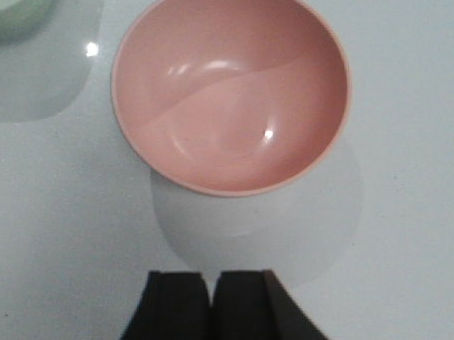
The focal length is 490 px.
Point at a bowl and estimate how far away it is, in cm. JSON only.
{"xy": [231, 89], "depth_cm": 32.2}
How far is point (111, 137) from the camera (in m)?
0.332
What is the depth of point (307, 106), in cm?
30.3
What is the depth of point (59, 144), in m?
0.330
